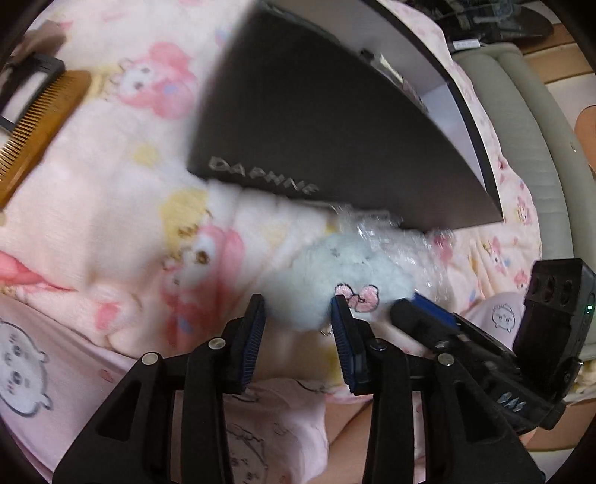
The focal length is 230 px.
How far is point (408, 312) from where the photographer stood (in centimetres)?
11.5

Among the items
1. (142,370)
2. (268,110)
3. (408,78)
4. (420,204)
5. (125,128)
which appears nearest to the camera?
(142,370)

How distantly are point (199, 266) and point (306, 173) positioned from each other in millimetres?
80

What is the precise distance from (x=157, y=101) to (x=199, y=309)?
135 millimetres

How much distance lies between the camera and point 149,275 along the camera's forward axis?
10.2 cm

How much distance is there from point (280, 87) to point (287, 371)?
0.153 metres

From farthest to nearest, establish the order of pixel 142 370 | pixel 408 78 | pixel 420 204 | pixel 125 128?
pixel 408 78, pixel 420 204, pixel 125 128, pixel 142 370

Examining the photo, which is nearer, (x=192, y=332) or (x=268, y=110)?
(x=268, y=110)

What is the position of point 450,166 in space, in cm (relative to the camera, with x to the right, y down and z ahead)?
(8.6, -4.2, 10.2)

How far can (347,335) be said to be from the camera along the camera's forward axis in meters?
0.082

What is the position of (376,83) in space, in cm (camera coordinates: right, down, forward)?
(2.7, -5.3, 5.9)

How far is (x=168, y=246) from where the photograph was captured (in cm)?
10.8

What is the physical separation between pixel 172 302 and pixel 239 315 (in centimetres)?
3.9

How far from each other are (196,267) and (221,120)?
7.5 centimetres

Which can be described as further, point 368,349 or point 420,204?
point 420,204

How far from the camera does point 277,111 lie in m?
0.078

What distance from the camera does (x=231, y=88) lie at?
65 millimetres

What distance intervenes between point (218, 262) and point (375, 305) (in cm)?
9.6

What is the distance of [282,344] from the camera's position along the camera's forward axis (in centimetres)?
13.6

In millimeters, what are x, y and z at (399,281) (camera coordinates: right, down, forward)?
(69, 26, 140)

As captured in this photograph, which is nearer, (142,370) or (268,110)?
(142,370)

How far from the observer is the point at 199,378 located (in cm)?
5.7

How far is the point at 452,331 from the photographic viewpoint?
0.314 feet
